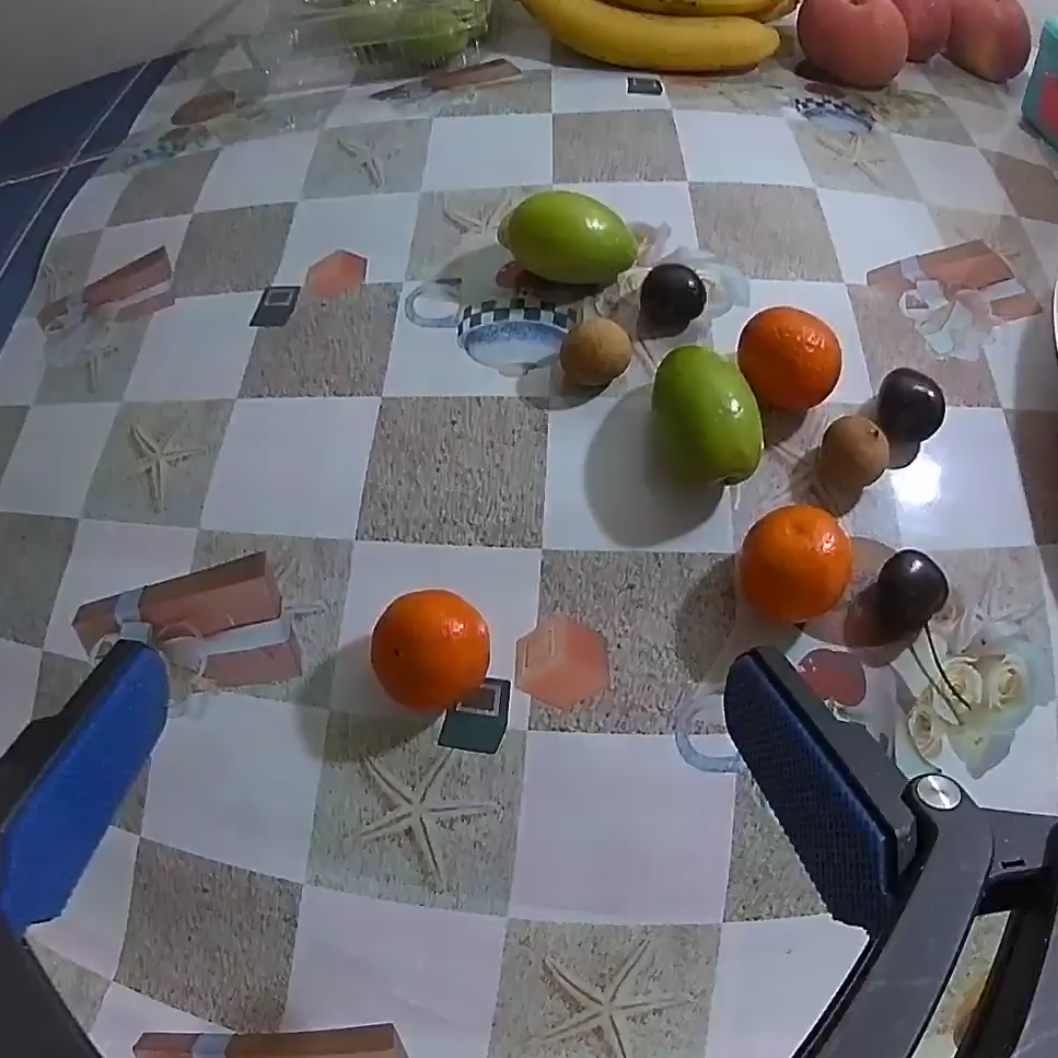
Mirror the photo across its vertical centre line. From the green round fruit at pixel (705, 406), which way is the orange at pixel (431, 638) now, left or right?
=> Right
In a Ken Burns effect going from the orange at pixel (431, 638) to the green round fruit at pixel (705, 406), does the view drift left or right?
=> Right
